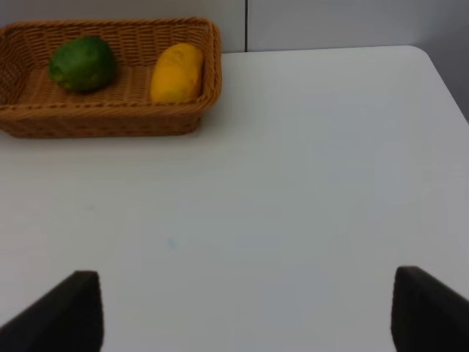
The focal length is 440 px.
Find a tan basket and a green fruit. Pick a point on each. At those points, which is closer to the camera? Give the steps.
Tan basket: at (37, 109), depth ≈ 47.6 cm
Green fruit: at (82, 66), depth ≈ 54.5 cm
Compare the depths: 47.6 < 54.5
Closer to the camera: tan basket
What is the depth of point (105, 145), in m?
0.527
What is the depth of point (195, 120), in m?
0.513
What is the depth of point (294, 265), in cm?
40.9
